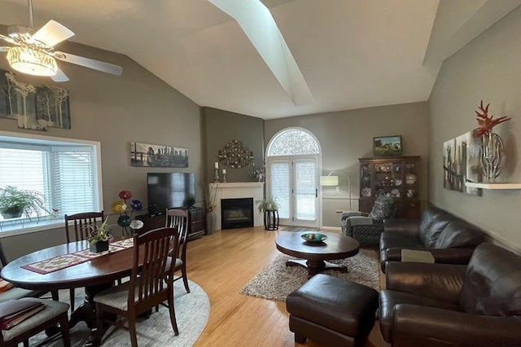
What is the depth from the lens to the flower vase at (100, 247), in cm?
245.1
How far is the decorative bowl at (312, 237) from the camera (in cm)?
359.4
